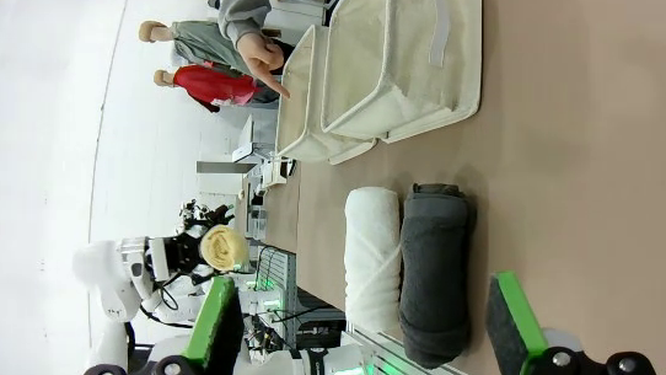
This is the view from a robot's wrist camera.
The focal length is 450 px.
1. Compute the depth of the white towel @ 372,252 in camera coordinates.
Around 25.2 inches.
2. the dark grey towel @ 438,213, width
That'd be about 2.8 inches.
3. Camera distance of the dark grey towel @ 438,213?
19.1 inches, roughly.
